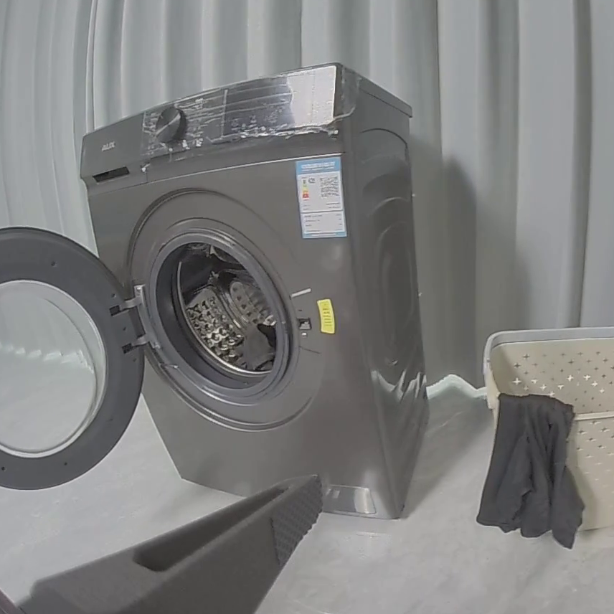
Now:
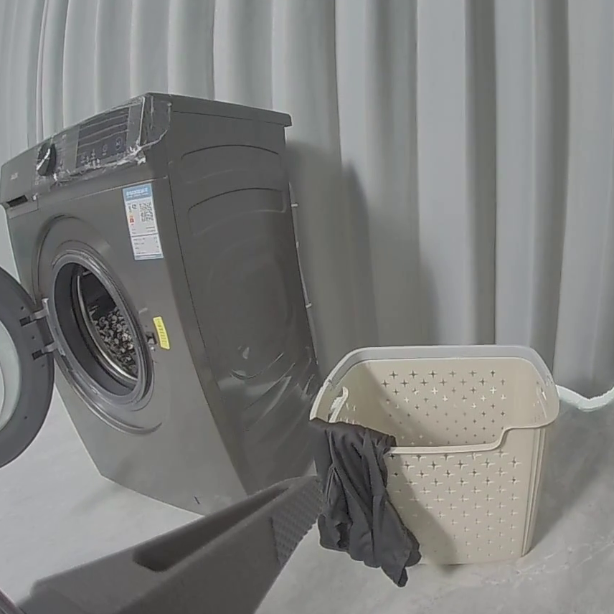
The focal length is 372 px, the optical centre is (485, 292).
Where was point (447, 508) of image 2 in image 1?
[604, 472]
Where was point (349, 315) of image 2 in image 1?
[444, 307]
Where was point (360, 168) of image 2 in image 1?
[468, 162]
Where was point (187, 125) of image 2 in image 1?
[362, 103]
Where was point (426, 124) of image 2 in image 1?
[529, 124]
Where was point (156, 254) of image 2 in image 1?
[335, 231]
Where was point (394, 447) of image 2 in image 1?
[575, 415]
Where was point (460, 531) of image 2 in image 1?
[606, 494]
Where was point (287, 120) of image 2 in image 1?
[410, 111]
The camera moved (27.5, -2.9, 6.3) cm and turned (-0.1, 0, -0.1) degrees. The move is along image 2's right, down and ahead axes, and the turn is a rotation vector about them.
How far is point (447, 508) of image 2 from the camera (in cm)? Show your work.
In image 1: (604, 472)
Lens distortion: too large to triangulate
Depth by eye: about 55.3 cm
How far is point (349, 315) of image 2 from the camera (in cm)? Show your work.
In image 1: (444, 307)
Lens distortion: small
Without the rotation = (444, 307) rotated by (0.1, 0, 0.1) degrees = (444, 306)
Shift in x = 444 - 349 = 95 px
Pixels from centre = 444 - 485 = -41 px
Depth = (focal length * move right - pixels from centre * move ahead) / shift = (372 * 27.5 - (-41) * 6.3) / 95 = (10230 - (-258.3)) / 95 = 10488.3 / 95 = 110.4 cm
